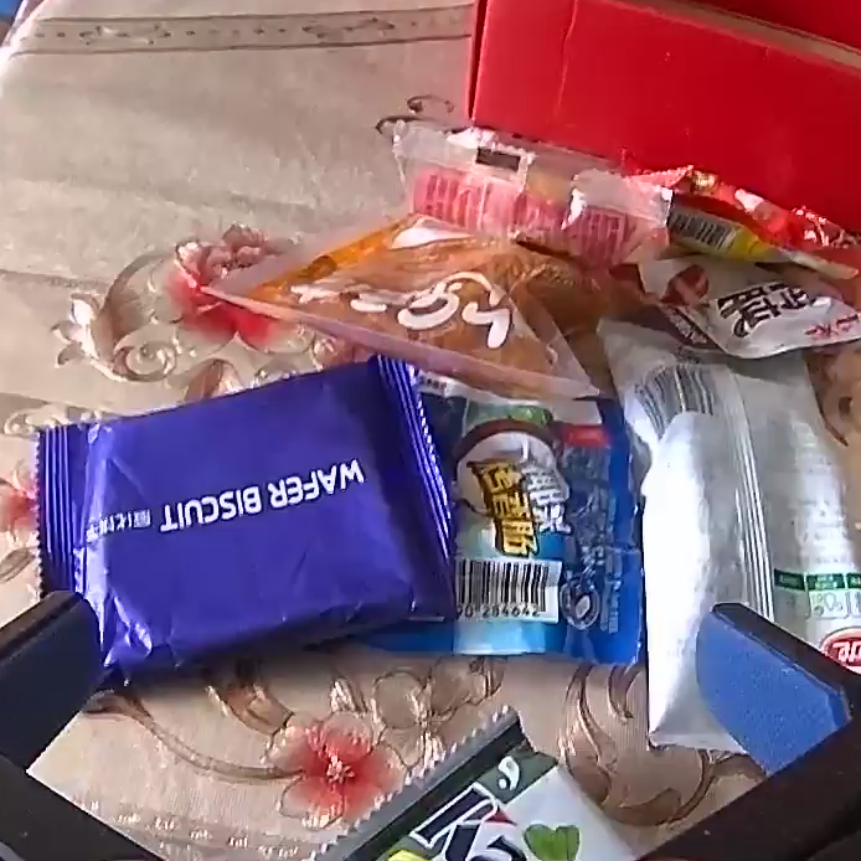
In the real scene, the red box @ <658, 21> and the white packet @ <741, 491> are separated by 17.3 centimeters, point to point.
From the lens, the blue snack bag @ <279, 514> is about 21.9 centimeters away.
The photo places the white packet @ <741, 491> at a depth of 22.6 centimeters.
